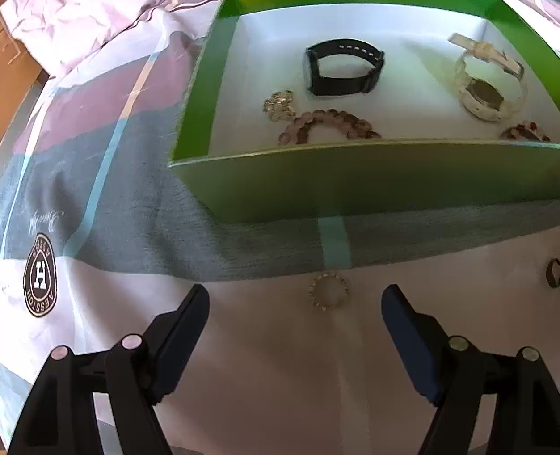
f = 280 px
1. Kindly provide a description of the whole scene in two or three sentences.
Two black gripper fingers are open above a fabric surface with broad pink, grey and blue sections, and a small ring-like item lies between them. Beyond the fingers stands an open green box with a white interior, which holds watches and beaded jewellery. A round dark emblem is visible on the fabric at the left.
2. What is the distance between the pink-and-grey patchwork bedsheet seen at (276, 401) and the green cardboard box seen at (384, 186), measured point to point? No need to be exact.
0.13 m
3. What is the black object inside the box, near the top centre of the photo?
A black wristwatch or wristband.
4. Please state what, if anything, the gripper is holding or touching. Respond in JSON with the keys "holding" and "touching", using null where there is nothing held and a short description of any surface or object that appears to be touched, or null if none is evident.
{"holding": null, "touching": null}
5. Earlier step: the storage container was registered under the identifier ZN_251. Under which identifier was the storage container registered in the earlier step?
ZN_251
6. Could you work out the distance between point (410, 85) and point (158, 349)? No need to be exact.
0.24 m
